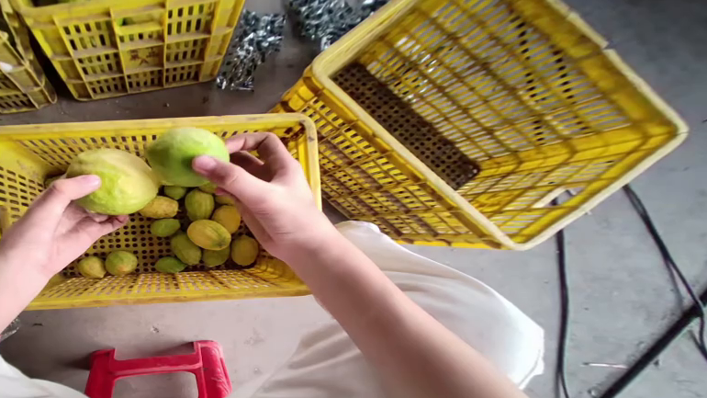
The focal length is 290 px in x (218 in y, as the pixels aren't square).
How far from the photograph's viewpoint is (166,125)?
14.71 inches

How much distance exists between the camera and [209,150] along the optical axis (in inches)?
7.42

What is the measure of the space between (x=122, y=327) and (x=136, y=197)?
56.8 cm

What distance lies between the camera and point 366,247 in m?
0.455

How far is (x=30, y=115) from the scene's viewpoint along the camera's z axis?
1.472 feet

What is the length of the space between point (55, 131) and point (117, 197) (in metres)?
0.282

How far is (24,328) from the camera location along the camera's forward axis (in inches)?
13.72

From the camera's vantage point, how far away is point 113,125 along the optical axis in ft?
1.103

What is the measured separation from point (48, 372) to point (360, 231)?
79.5 cm

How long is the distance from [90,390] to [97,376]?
0.147 feet

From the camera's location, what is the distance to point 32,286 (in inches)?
4.83

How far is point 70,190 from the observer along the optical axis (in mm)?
134

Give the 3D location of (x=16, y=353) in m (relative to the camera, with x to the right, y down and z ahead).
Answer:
(-0.675, 0.455, 0.327)

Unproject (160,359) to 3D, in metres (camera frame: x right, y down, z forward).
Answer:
(-0.318, 0.424, 0.444)

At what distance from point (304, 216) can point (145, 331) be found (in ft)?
1.953

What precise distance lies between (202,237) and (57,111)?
51.3cm

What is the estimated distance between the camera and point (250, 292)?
0.396 metres

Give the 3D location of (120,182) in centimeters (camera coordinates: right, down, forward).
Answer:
(-14.1, -2.6, 16.6)
